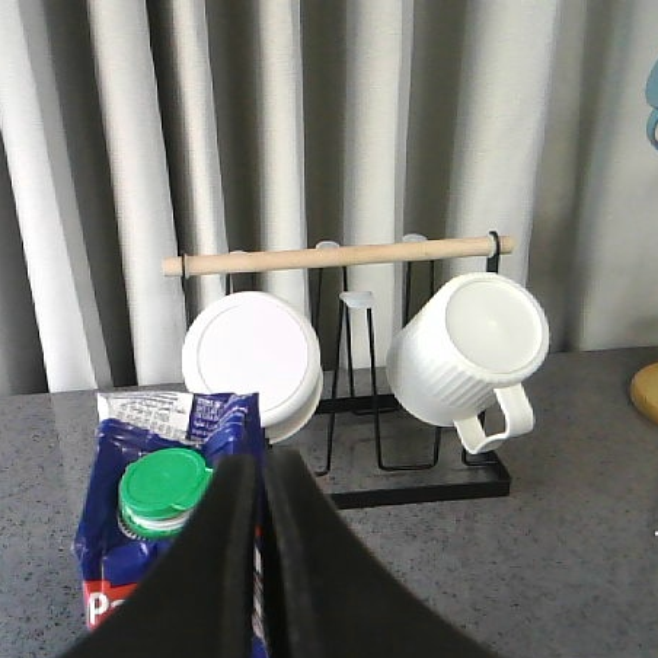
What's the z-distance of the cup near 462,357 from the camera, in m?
0.431 meters.
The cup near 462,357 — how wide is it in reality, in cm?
11.4 centimeters.
